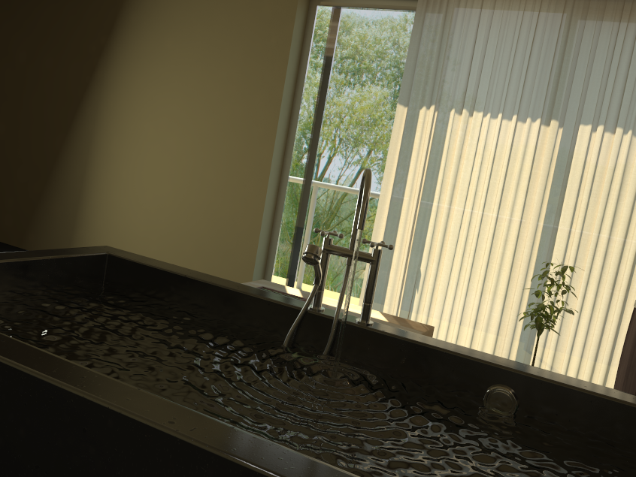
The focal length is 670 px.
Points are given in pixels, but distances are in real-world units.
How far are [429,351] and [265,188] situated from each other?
9.58ft

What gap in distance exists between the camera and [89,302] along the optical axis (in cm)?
211

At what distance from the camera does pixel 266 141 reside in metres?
4.63

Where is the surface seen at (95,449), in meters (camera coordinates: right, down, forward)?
(-0.38, 0.36, 1.14)

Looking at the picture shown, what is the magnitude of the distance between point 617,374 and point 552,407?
1.52 metres

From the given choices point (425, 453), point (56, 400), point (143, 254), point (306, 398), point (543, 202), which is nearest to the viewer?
point (56, 400)

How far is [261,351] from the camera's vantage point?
1.93m

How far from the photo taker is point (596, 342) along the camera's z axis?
374 cm

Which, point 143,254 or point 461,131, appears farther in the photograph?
point 143,254

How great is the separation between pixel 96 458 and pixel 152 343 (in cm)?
70

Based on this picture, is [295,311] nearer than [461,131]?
Yes

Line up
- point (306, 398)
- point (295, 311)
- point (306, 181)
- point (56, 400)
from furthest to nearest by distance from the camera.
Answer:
1. point (306, 181)
2. point (295, 311)
3. point (306, 398)
4. point (56, 400)

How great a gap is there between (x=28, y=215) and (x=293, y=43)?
283cm

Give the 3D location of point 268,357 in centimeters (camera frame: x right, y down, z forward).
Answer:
(-14, 34, 190)

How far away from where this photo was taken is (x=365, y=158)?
14.7 feet

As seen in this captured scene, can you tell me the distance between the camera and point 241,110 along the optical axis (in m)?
4.71

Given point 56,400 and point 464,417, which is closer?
point 56,400

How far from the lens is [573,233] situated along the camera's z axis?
3.75m

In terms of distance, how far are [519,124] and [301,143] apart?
5.05 ft

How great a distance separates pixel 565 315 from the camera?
3783mm

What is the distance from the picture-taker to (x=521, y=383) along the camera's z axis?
1779mm

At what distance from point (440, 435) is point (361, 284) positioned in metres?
2.99

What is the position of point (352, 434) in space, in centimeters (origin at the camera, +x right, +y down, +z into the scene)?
(8, 43, 147)
